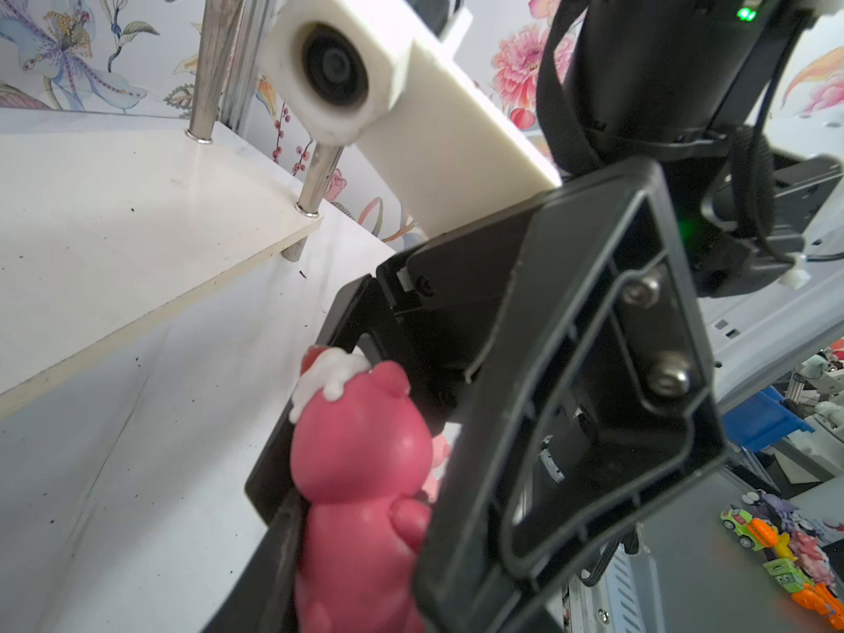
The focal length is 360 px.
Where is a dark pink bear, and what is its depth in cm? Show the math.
Position in the image: (357, 494)
Edge pixels: (303, 497), (421, 497)
Size in the image = 421 - 303 = 118 px
Physical size ≈ 2.6 cm
Distance from the camera = focal length · physical size / size in the image = 360 · 2.6 / 118 = 7.9 cm
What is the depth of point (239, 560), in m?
0.213
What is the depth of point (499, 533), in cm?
5.4
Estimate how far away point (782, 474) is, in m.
0.742
